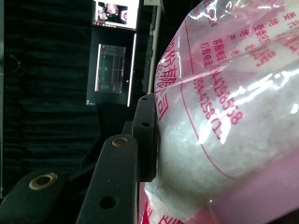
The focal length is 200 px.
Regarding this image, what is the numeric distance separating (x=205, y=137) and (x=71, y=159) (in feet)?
8.395

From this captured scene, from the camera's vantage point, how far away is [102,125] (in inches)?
76.55

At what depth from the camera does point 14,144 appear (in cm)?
241.2

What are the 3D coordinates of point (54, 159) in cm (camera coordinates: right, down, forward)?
(-108.4, 54.4, 241.7)

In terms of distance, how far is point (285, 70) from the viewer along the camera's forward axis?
6.4 cm

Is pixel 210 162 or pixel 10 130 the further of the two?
pixel 10 130

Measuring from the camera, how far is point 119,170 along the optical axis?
69mm

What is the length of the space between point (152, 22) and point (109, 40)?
1.498 ft

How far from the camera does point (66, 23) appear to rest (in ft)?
7.013

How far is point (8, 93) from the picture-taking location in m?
2.303

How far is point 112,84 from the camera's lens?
1761mm

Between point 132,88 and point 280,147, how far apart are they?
172.2 cm

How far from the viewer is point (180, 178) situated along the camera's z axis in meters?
0.085

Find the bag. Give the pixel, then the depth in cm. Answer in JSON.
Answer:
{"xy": [265, 107], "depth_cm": 6.6}

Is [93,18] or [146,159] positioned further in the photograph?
[93,18]

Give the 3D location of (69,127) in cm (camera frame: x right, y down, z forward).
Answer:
(-88.6, 17.3, 234.1)

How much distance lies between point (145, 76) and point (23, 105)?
1.526 metres

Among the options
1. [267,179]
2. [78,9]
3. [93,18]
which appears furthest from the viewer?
[78,9]
